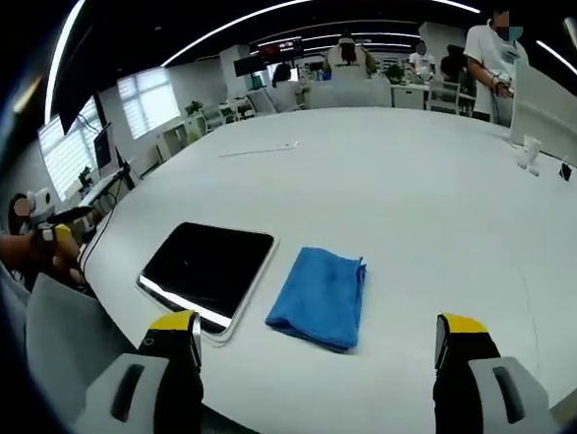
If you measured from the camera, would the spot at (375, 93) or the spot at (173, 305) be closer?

The spot at (173, 305)

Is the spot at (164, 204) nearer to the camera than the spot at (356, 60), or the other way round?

The spot at (164, 204)

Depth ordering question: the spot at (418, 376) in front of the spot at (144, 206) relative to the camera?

Yes

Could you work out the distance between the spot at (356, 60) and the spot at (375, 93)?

~97.3 cm

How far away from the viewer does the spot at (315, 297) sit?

~18.2 cm

